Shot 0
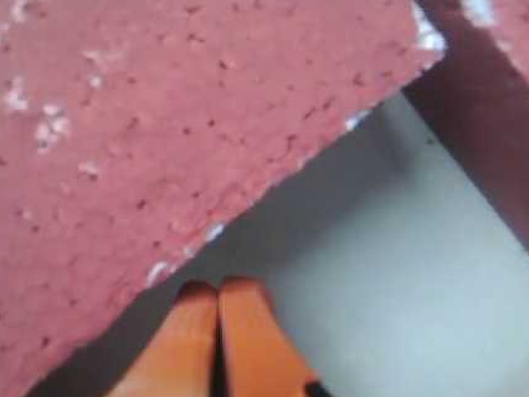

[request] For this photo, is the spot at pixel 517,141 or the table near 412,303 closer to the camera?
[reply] Of the two, the spot at pixel 517,141 and the table near 412,303, the one nearest the camera is the spot at pixel 517,141.
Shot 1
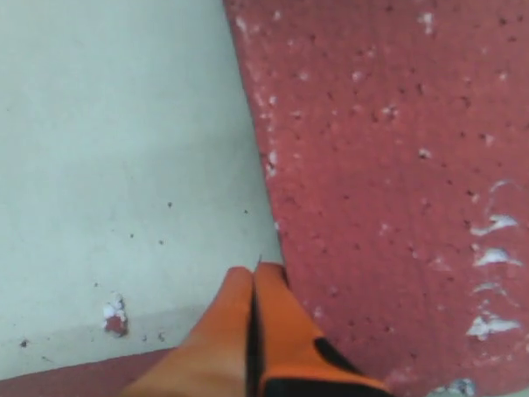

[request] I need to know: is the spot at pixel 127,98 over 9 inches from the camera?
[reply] No
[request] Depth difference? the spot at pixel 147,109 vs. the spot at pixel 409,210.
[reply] The extra depth of the spot at pixel 147,109 over the spot at pixel 409,210 is 1.4 inches.
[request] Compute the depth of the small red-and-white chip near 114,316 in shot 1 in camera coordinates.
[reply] The range from the camera to the small red-and-white chip near 114,316 in shot 1 is 5.9 inches.
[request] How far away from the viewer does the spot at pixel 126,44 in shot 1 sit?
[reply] The distance from the camera to the spot at pixel 126,44 in shot 1 is 5.3 inches.
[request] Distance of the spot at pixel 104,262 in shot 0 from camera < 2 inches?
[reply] No
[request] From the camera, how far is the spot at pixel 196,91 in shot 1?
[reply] The spot at pixel 196,91 in shot 1 lies at roughly 5.4 inches from the camera.
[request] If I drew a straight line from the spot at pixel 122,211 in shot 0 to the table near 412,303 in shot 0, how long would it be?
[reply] Between the spot at pixel 122,211 in shot 0 and the table near 412,303 in shot 0, the distance is 3.3 inches.
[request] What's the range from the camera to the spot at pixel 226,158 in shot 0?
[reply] From where the picture was taken, the spot at pixel 226,158 in shot 0 is about 3.8 inches away.
